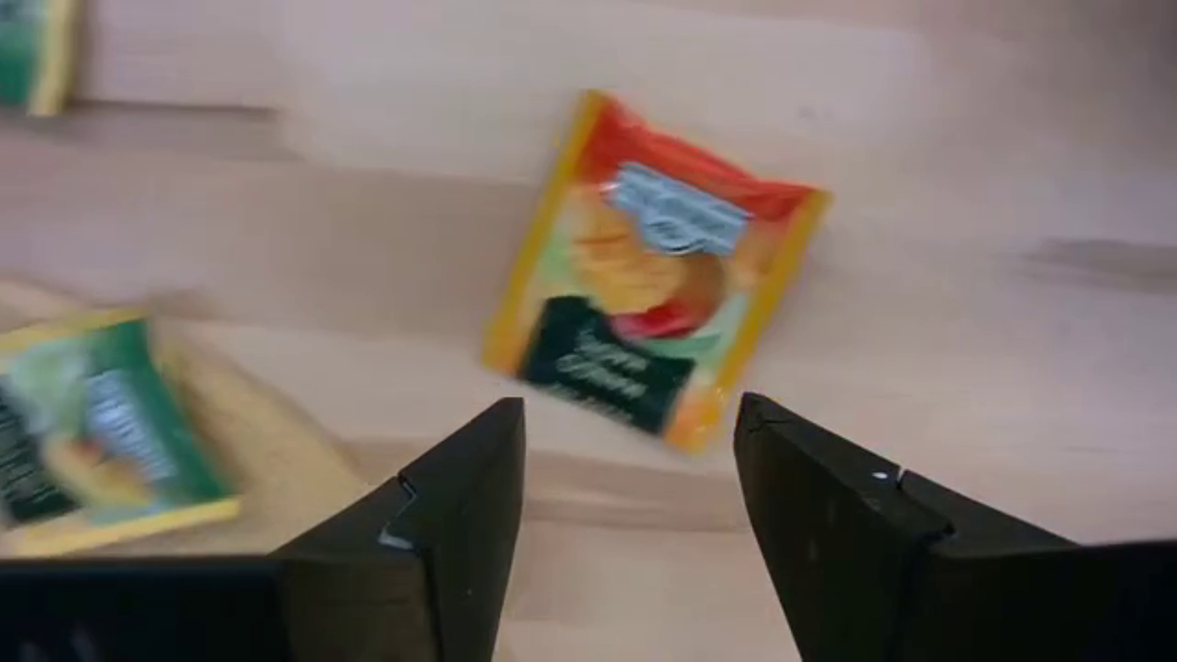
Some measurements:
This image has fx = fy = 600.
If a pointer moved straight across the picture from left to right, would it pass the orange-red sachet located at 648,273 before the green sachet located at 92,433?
no

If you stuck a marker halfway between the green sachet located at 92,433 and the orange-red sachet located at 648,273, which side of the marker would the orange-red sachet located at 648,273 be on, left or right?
right

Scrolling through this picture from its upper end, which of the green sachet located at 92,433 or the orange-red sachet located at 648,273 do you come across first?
the orange-red sachet

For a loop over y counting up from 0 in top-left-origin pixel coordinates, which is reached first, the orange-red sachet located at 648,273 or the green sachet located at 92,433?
the orange-red sachet

